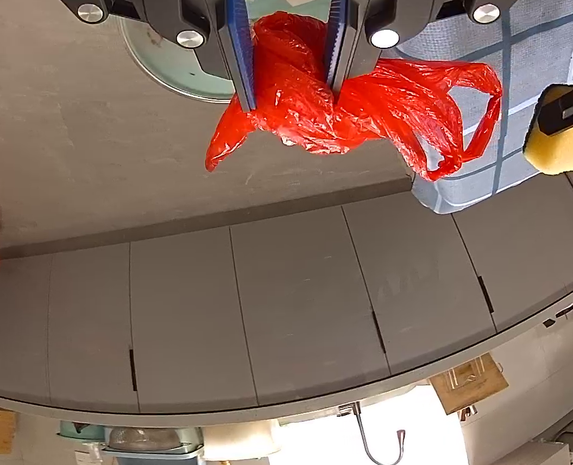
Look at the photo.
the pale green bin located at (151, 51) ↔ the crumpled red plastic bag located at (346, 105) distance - 281 mm
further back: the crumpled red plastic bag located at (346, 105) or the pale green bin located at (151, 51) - the pale green bin
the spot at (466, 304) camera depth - 1058 mm
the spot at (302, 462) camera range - 1318 mm
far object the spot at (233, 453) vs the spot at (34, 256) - the spot at (34, 256)
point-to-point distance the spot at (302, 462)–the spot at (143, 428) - 765 mm
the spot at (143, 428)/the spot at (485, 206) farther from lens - the spot at (485, 206)
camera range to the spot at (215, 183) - 1122 mm
